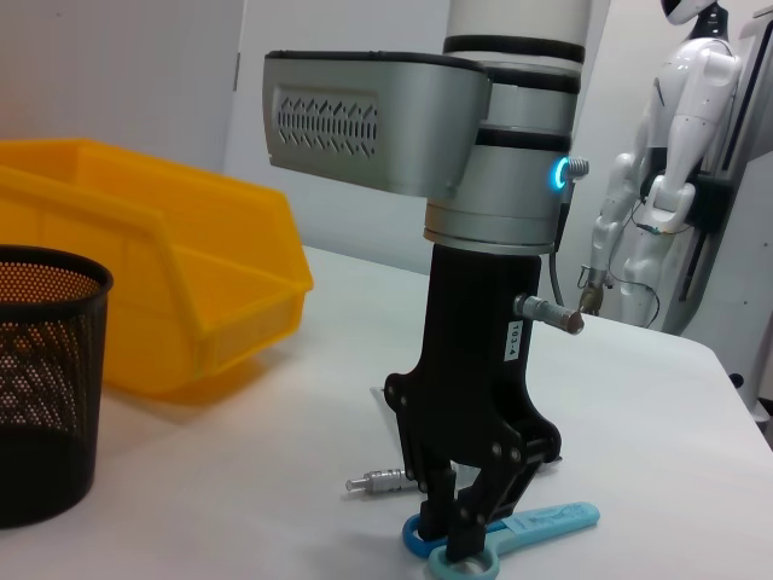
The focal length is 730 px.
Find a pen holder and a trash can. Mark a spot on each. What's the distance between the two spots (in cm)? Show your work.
Pen holder: at (38, 375), depth ≈ 30.7 cm
Trash can: at (46, 399), depth ≈ 31.4 cm
Gap across the image ≈ 1.1 cm
Depth gap = 31.4 - 30.7 = 0.7 cm
Total distance = sqrt(gap across the image^2 + depth gap^2) = sqrt(1.1^2 + 0.7^2) = 1.3 cm
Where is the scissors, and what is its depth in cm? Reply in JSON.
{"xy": [551, 522], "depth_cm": 39.0}
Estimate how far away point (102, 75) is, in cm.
63.6
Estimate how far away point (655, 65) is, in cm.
228.2
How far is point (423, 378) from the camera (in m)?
0.31
